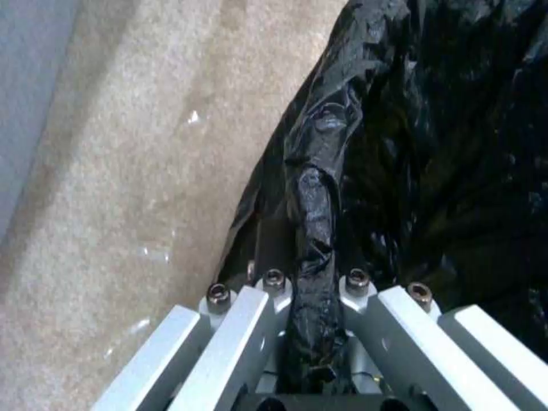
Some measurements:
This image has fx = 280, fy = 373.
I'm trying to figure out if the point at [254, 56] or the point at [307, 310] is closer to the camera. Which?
point at [307, 310]
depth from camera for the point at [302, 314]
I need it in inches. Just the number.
3.5
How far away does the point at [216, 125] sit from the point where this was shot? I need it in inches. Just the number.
17.1
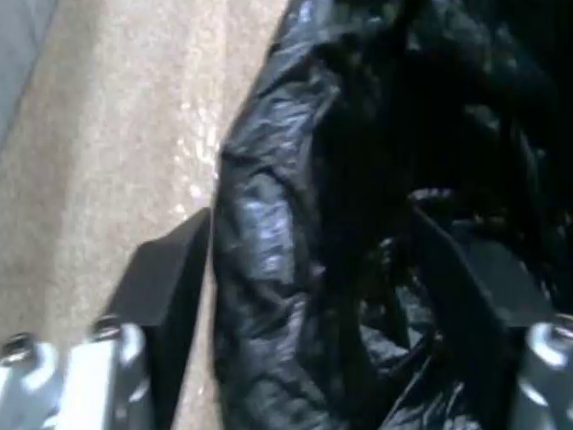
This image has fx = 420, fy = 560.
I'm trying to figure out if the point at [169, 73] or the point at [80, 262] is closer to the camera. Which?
point at [80, 262]
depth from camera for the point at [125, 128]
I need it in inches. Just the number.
16.5
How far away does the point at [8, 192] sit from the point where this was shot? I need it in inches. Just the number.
15.4
